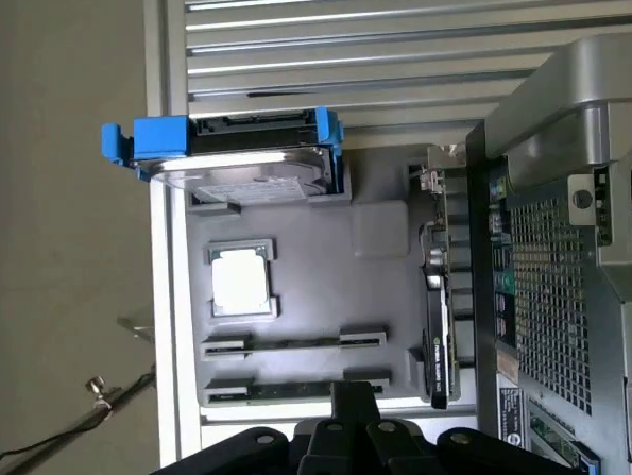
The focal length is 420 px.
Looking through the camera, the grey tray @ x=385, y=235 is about 20.5 cm away.
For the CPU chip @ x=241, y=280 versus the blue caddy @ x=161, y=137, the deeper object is the CPU chip.
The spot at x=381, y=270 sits 33.8 cm from the camera.
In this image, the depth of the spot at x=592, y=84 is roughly 18.2 cm.
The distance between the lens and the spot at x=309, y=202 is 30.9 cm.
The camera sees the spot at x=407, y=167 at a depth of 30.7 cm.
